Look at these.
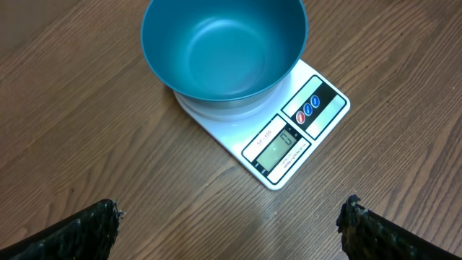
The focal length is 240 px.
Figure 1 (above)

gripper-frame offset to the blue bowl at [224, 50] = 0.009 m to the left; 0.033 m up; 0.241 m forward
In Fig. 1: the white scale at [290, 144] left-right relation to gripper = Right
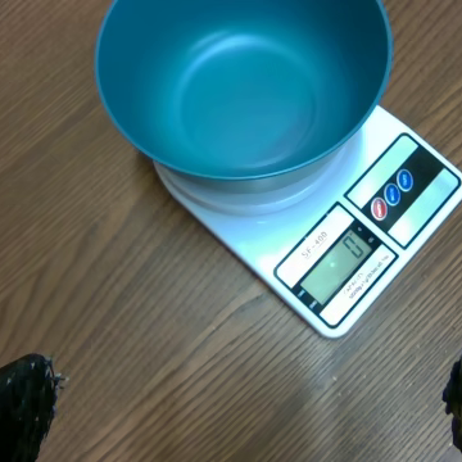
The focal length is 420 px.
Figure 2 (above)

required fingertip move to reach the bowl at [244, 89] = 0.009 m to the left; 0.033 m up; 0.241 m forward
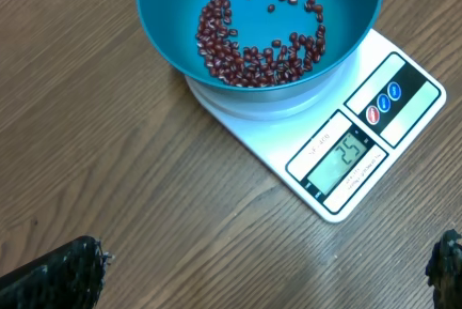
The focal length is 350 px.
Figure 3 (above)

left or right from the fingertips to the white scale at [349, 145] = Right
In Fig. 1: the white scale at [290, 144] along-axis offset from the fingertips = 0.172 m
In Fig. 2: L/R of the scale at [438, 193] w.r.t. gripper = Right
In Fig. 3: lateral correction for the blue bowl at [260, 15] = 0.009 m to the left
